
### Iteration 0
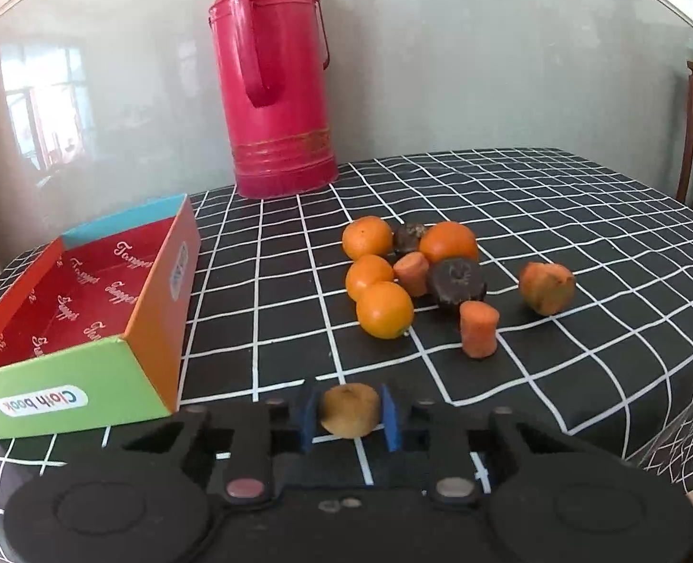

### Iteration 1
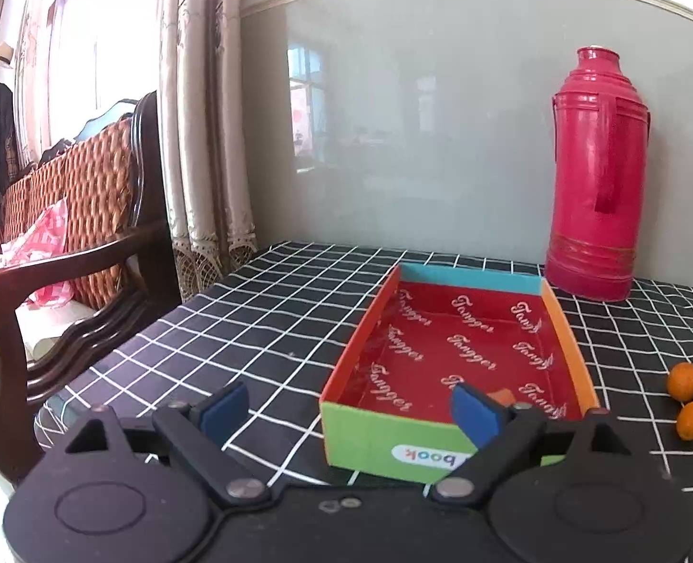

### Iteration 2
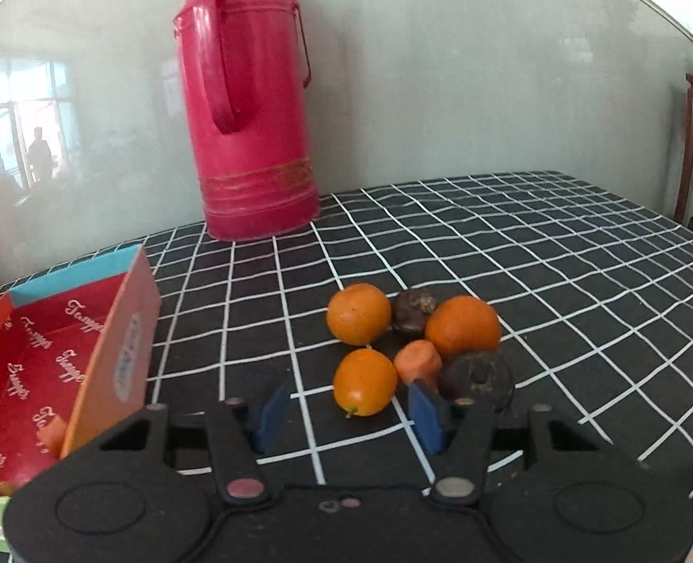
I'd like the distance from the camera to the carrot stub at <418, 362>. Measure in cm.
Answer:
16.5 centimetres
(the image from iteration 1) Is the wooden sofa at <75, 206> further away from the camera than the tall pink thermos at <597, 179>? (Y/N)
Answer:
Y
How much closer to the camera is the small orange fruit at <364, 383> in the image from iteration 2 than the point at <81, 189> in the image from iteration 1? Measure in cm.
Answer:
61.2 centimetres
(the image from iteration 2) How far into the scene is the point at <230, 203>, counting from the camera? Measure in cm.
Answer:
37.2 centimetres
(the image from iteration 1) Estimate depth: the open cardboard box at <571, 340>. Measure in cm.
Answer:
22.5 centimetres
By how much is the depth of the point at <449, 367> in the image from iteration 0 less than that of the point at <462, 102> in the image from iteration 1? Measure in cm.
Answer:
34.4 centimetres
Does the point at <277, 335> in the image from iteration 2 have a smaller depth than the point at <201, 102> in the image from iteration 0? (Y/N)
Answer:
Y
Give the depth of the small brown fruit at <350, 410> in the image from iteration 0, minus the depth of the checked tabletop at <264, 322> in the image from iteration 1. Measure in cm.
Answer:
-26.6 centimetres
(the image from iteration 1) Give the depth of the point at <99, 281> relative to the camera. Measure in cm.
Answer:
73.0 centimetres
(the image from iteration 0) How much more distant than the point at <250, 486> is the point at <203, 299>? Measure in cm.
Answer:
20.0 centimetres
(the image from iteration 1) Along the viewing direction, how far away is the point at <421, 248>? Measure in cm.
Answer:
63.4 centimetres
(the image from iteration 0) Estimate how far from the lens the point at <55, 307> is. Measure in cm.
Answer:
26.1 centimetres
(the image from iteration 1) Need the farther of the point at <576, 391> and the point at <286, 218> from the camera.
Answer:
The point at <286, 218>
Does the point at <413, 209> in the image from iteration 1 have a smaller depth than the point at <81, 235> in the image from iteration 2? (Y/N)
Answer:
N
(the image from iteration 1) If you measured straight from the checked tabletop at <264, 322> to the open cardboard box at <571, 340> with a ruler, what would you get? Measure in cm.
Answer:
31.1 centimetres
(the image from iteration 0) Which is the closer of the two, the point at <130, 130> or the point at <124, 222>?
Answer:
The point at <124, 222>
